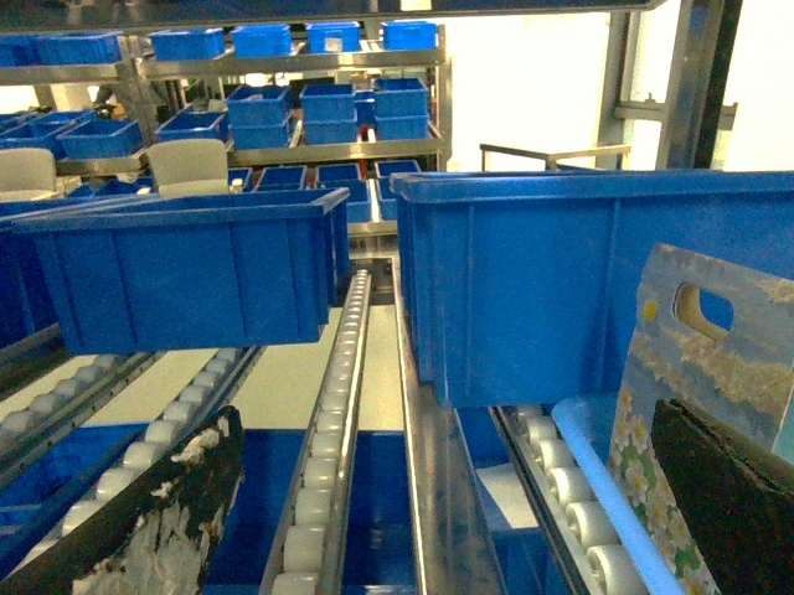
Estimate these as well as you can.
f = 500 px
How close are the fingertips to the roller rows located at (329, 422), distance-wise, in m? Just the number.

0.355

